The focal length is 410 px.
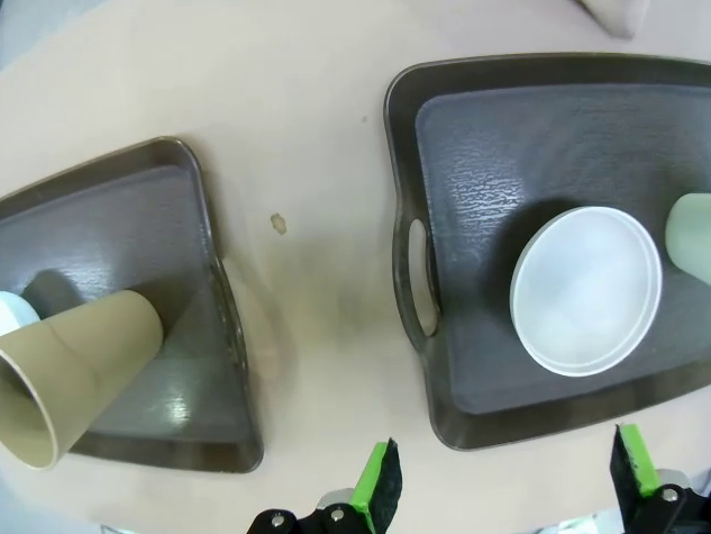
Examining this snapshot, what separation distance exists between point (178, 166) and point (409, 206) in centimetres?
15.7

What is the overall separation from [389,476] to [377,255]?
184 millimetres

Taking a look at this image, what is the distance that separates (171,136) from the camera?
243 millimetres

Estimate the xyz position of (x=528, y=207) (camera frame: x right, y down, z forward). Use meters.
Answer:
(0.114, -0.039, 0.250)

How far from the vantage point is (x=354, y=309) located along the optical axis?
0.942 ft

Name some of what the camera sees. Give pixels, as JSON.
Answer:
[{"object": "bowl", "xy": [586, 289]}, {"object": "tan tumbler", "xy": [73, 373]}]

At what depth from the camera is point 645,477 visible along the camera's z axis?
0.071m

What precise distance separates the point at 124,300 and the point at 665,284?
402mm

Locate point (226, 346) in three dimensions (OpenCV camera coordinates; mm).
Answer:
(-98, 60, 294)

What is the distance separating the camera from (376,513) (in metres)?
0.091

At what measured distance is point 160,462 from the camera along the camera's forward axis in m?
0.314

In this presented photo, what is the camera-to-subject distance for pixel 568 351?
259mm

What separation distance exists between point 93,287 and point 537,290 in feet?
1.026

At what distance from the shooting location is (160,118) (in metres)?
0.238

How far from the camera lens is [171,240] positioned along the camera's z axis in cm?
26.6
